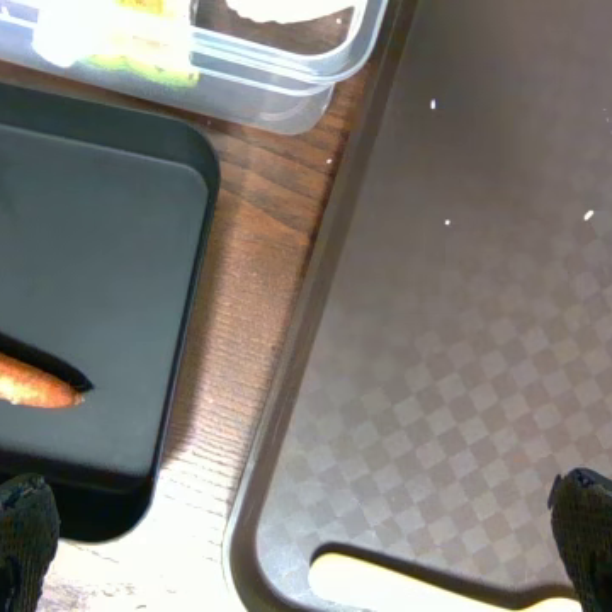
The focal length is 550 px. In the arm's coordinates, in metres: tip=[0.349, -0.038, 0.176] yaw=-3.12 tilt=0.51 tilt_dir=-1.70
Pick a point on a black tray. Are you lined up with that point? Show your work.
Black tray: at (29, 194)
Where the gripper would land: (268, 390)
Gap right in the picture ~ -0.121 m
Gap up in the picture ~ 0.097 m
Picture right, in the arm's axes = (cos(yaw), sin(yaw)) = (cos(-3.12), sin(-3.12)) = (-1.000, -0.022)
Picture up, in the arm's axes = (-sin(yaw), cos(yaw)) = (0.022, -1.000)
Move = gap right * picture right + gap up * picture up = -0.121 * (-1.000, -0.022) + 0.097 * (0.022, -1.000) = (0.123, -0.094) m
Target = tip + move = (0.349, -0.038) + (0.123, -0.094) = (0.472, -0.132) m
Length of the move = sqrt(0.123**2 + (-0.094)**2) = 0.155 m
Lined up (within 0.02 m)? 0.155 >= 0.02, so no
